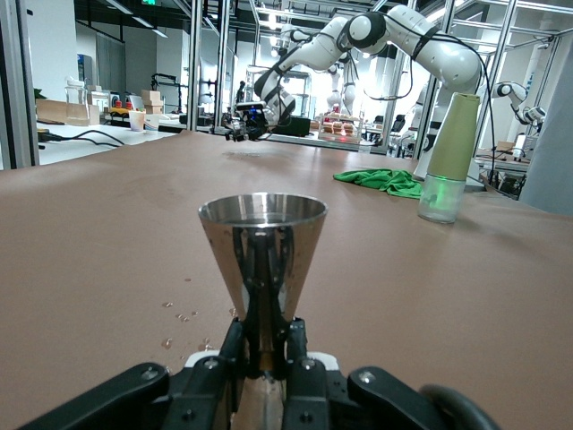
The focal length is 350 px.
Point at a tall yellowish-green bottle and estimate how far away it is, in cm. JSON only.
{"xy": [440, 201], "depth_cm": 64.5}
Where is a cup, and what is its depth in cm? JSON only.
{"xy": [136, 116], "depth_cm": 160.6}
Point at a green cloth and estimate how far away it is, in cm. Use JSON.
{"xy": [397, 183], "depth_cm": 90.1}
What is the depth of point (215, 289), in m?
0.32
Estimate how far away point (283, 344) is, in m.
0.14
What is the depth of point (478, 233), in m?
0.62
